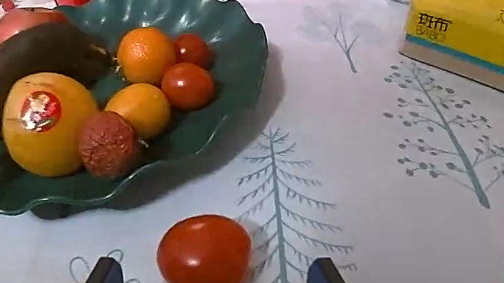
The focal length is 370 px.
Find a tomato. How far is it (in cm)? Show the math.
Location: (204, 255)
Endpoints: (156, 257), (251, 257)
Apparent size = 251 - 156 = 95 px
True size ≈ 3.6 cm
Depth = focal length · true size / apparent size = 370 · 3.6 / 95 = 14.0 cm
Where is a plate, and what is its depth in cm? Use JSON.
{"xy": [238, 53], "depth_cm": 24.1}
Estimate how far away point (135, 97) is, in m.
0.189
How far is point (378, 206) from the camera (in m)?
0.169
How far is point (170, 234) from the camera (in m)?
0.142
